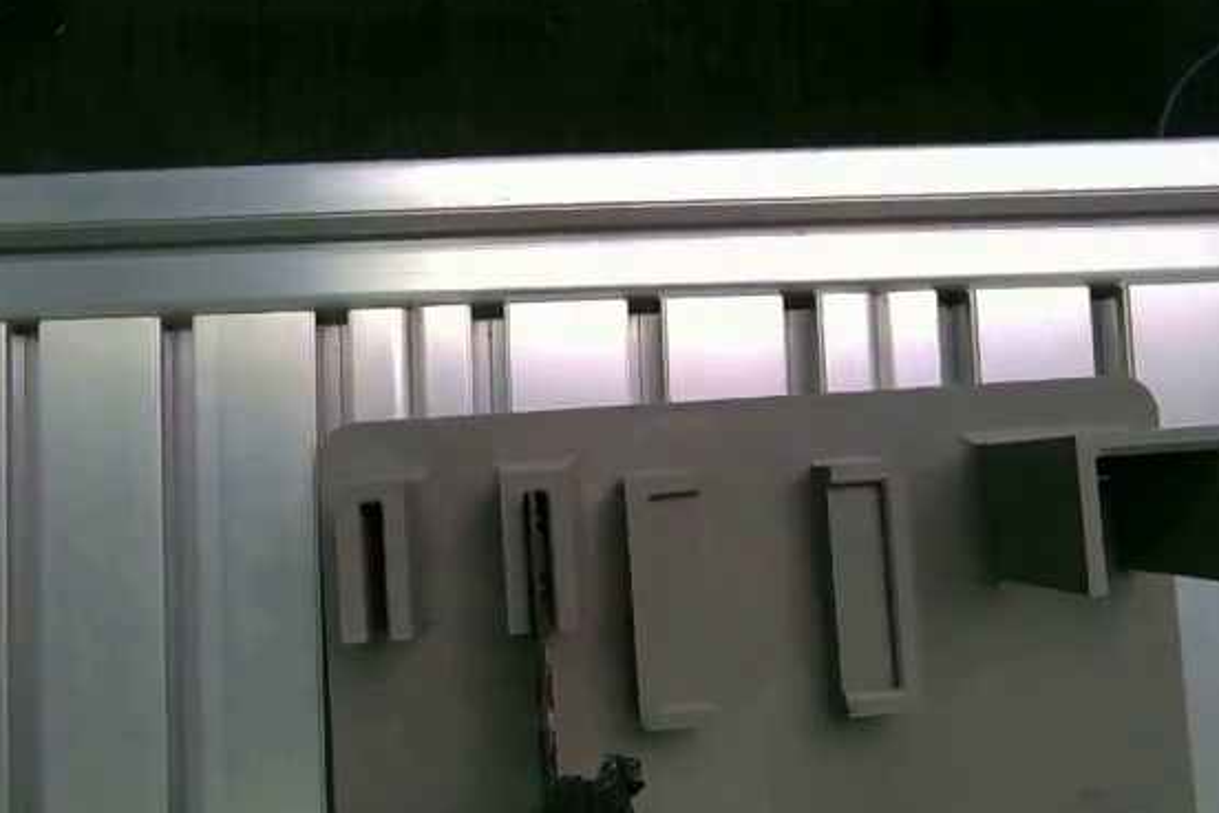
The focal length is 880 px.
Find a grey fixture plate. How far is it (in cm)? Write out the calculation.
Position in the image: (849, 708)
Edge pixels: (329, 702), (1180, 655)
Size in the image = sqrt((1180 - 329)**2 + (702 - 655)**2) = 852 px
True size ~ 20.9 cm
Distance = focal length * true size / size in the image = 880 * 20.9 / 852 = 21.6 cm
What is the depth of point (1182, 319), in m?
0.222
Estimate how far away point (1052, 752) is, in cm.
21.1
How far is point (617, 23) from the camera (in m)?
1.043
